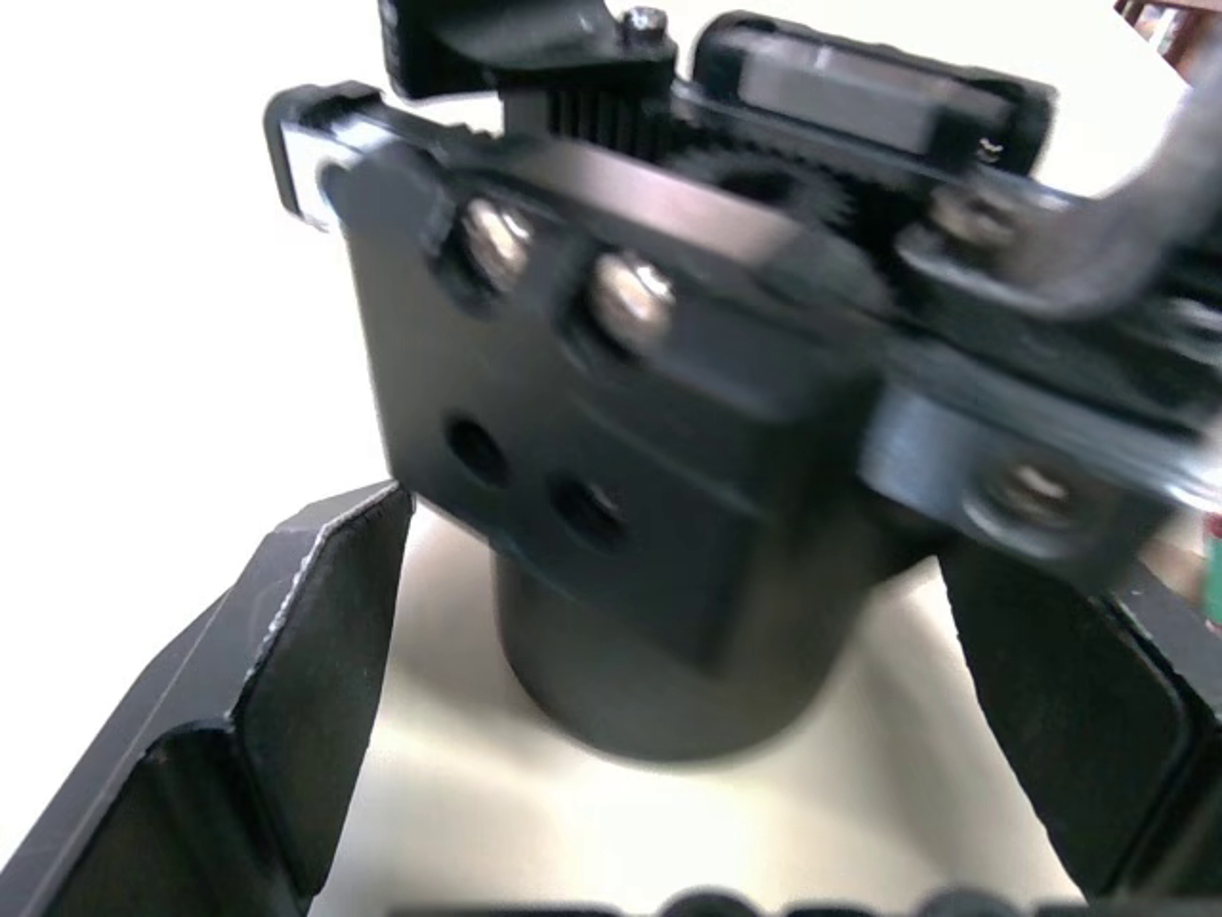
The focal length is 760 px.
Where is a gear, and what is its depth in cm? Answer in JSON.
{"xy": [799, 190], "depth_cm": 5.7}
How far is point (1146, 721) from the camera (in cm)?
6.1
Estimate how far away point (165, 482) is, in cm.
11.3
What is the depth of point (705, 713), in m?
0.08
